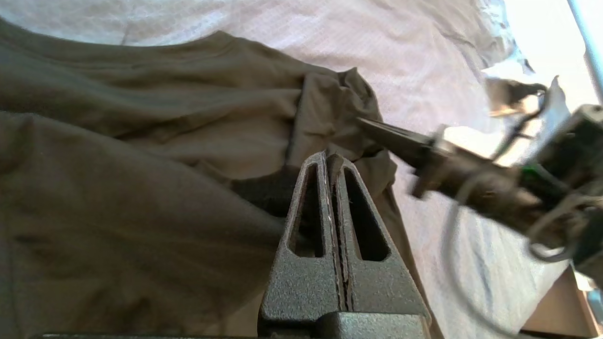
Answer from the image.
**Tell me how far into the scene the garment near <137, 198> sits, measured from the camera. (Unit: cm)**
20.6cm

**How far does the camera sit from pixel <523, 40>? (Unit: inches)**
35.5in

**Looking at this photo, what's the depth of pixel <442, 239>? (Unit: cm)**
43.6cm

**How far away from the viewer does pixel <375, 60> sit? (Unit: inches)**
17.6in

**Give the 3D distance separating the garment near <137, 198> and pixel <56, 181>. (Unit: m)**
0.046m

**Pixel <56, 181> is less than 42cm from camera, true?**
Yes

